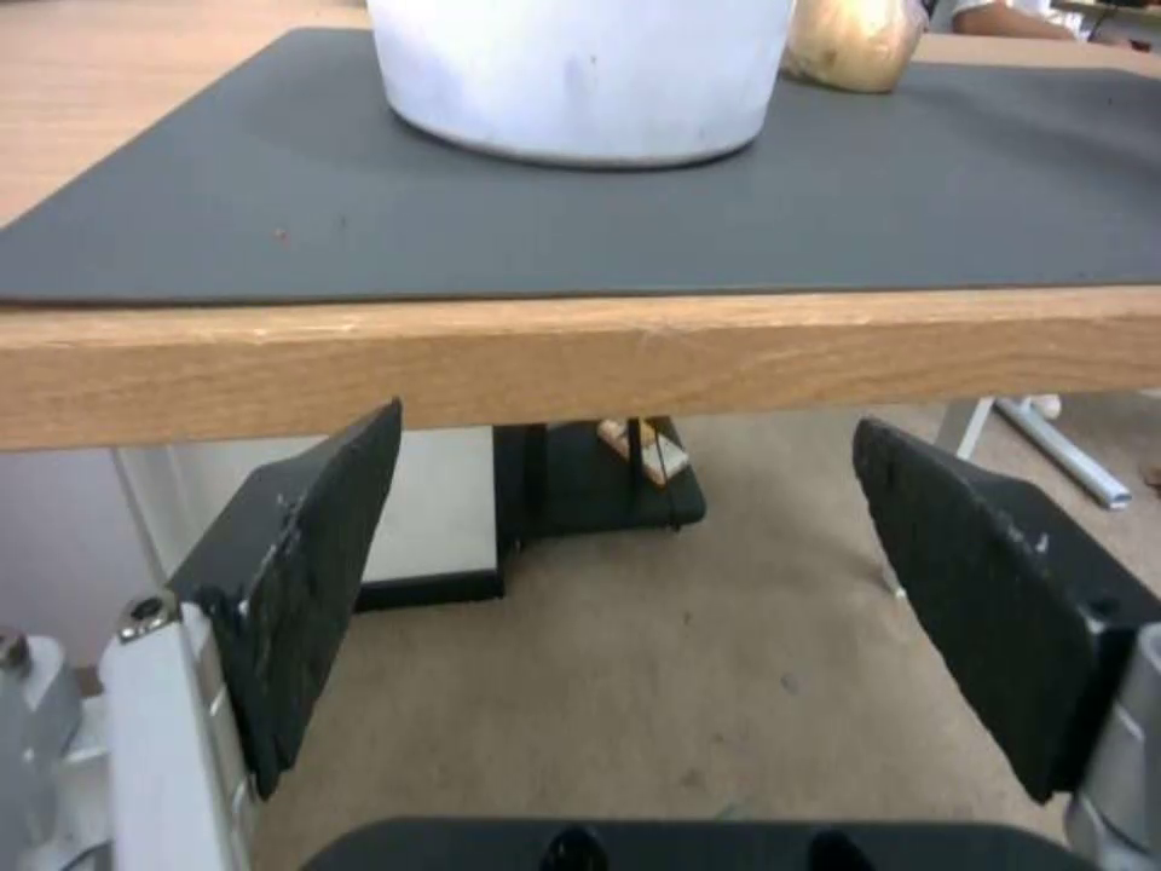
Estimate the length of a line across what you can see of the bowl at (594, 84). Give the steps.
Actual size ≈ 18.4 cm
Endpoints: (382, 84), (774, 84)
Apparent size = 774 - 382 = 392 px
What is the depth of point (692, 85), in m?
0.250
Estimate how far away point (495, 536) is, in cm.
107.3
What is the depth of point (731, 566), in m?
1.201
